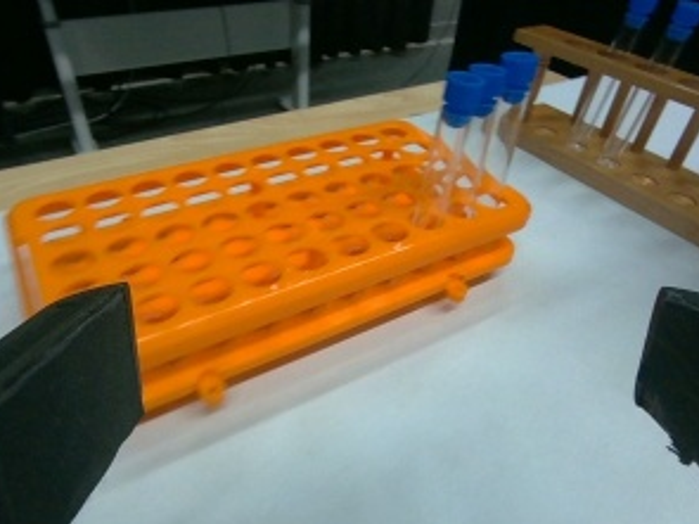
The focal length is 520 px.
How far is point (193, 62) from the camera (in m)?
2.081
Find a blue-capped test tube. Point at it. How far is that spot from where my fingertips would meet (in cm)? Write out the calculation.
Where the fingertips would meet: at (382, 319), depth ≈ 11.4 cm
Blue-capped test tube: at (463, 88), depth ≈ 20.9 cm
Forward = object depth - fingertip depth = 20.9 - 11.4 = 9.5 cm
Right of the fingertips ≈ 4.1 cm
Down from the fingertips ≈ -8.8 cm
Straight-line distance = √(forward² + right² + down²) = √(9.5² + 4.1² + (-8.8)²) = 13.6 cm
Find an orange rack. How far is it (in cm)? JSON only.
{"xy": [264, 245], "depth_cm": 23.5}
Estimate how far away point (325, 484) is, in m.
0.202
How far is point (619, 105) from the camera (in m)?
0.405
